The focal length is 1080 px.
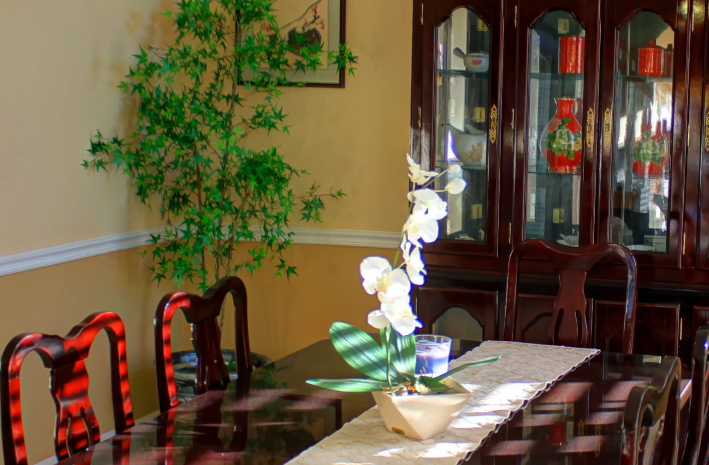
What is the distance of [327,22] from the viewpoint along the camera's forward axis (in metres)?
4.49

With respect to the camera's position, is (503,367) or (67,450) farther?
(503,367)

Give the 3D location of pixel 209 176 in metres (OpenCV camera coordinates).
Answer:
(-0.56, -0.22, 4.29)

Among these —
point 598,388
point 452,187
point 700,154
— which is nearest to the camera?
point 452,187

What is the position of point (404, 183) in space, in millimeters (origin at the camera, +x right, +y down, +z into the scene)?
(212, -204, 4472)

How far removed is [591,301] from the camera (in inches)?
149

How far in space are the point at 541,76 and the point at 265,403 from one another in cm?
184

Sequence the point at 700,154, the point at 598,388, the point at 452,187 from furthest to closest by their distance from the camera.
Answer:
the point at 700,154 > the point at 598,388 > the point at 452,187

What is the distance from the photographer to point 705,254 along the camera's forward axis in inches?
144

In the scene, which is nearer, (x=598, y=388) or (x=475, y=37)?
(x=598, y=388)

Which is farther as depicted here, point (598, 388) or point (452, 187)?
point (598, 388)

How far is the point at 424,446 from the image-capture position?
7.22ft

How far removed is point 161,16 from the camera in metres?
4.57

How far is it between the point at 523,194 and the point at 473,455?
1833 millimetres

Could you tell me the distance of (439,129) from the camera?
3937 millimetres

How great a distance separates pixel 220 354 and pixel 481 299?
1427 mm

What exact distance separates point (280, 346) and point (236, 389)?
216 centimetres

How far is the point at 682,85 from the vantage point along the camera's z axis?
363cm

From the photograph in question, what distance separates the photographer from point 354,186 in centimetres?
456

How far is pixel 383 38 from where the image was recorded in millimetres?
4449

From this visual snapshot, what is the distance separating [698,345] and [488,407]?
544mm

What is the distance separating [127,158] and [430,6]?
4.16ft

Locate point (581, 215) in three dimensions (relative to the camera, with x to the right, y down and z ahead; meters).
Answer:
(0.81, -0.06, 3.79)
